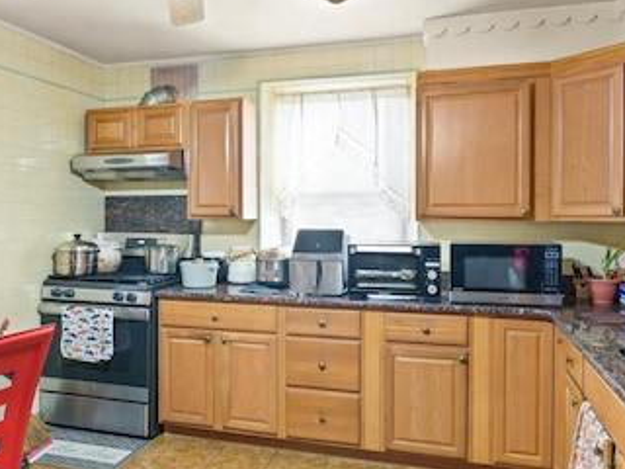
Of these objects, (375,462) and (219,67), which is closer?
(375,462)

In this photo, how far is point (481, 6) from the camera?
10.3 feet

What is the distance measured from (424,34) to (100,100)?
7.59ft

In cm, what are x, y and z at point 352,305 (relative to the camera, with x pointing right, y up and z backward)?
(20, -37, -314)

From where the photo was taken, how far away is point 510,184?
3164 mm

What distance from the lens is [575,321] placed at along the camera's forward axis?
2.62 metres

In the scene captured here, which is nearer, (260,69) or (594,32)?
(594,32)

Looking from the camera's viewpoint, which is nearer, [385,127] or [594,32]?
[594,32]

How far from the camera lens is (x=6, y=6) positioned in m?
2.97

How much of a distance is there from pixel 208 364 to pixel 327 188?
135cm

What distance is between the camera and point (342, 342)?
10.4ft

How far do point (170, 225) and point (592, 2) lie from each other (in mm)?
2834

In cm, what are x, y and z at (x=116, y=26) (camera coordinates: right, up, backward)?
(-115, 121, -330)

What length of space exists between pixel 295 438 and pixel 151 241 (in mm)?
1687

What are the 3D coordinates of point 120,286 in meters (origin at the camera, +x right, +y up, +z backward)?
(-1.15, -0.30, -3.40)

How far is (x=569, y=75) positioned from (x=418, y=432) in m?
1.95

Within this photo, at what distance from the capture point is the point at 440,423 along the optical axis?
10.00 feet

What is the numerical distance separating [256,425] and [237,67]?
7.48 feet

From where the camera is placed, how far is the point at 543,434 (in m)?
2.90

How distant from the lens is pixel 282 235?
155 inches

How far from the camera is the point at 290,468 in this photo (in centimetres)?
311
